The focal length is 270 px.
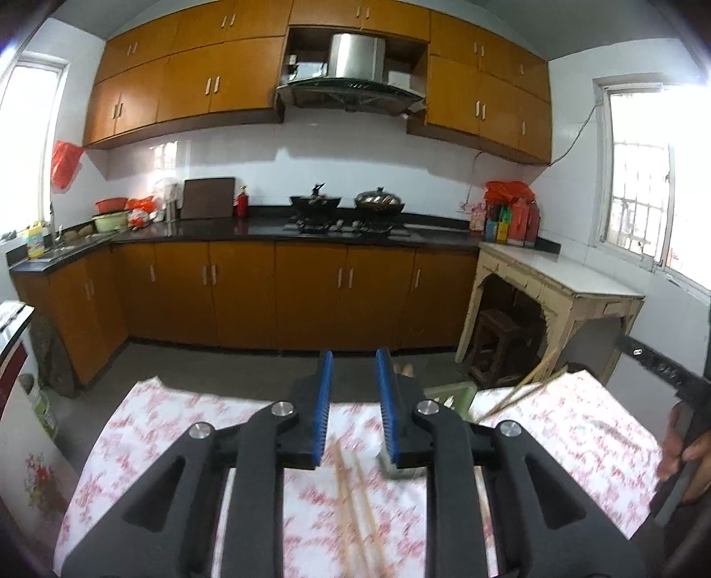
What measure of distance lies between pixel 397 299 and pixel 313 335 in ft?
1.739

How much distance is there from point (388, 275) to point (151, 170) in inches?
77.94

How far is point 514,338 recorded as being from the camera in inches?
48.59

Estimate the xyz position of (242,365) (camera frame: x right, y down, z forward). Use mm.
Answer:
(-668, 447, 1493)

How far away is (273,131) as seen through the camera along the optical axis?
5.323 ft

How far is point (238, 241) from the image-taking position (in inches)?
52.21

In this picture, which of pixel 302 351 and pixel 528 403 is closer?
pixel 528 403

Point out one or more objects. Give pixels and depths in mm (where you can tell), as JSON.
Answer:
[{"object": "side table", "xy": [556, 285], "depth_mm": 861}, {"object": "floral tablecloth", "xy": [178, 423], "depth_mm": 378}, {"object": "metal perforated holder", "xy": [393, 468]}, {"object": "green holder", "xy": [453, 396], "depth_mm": 369}]

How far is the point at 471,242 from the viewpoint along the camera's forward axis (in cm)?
159.1

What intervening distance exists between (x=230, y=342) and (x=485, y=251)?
1.600 m

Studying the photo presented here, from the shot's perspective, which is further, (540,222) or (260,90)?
(540,222)

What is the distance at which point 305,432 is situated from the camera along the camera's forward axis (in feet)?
0.250

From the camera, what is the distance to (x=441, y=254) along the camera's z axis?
1502mm

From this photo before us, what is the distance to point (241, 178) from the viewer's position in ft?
5.587

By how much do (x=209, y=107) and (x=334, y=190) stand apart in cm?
104.5

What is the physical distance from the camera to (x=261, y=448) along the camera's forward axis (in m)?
0.065

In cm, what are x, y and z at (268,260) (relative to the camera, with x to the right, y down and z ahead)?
(-45.7, -15.8, 138.8)

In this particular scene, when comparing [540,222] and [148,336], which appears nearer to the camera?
[148,336]
